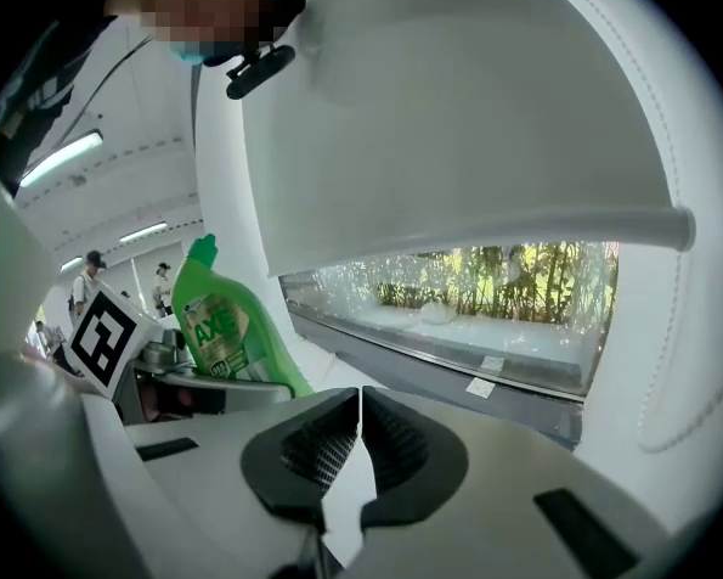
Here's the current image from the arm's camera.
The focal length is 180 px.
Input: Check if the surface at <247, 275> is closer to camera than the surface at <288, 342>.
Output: yes
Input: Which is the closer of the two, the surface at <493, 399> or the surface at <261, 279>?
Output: the surface at <493, 399>
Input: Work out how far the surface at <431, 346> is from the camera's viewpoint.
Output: 43.0 cm
